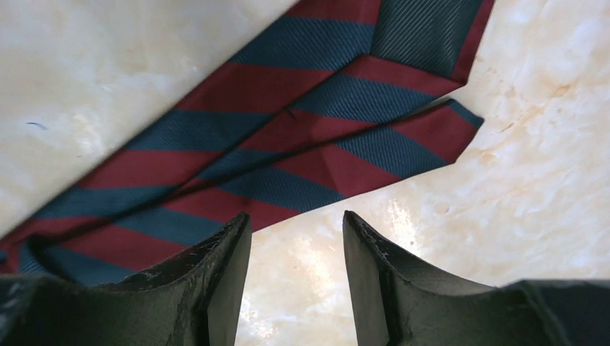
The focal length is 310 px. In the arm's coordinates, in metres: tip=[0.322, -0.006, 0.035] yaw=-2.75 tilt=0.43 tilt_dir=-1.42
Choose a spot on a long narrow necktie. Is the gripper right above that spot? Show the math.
Long narrow necktie: at (299, 130)
Going straight down, the gripper lands at: (294, 200)
Gap right in the image: about 0.004 m
Gap up in the image: about 0.038 m
Image right, in the arm's axes = (cos(yaw), sin(yaw)) = (cos(-2.75), sin(-2.75)) = (-0.924, -0.382)
Image up, in the arm's axes = (-sin(yaw), cos(yaw)) = (0.382, -0.924)
Move = gap right * image right + gap up * image up = 0.004 * (-0.924, -0.382) + 0.038 * (0.382, -0.924) = (0.011, -0.037) m
New position = tip + move = (0.322, -0.006) + (0.011, -0.037) = (0.333, -0.043) m
Distance to move = sqrt(0.011^2 + (-0.037)^2) = 0.039 m
Lined up (within 0.02 m)? 0.039 >= 0.02, so no
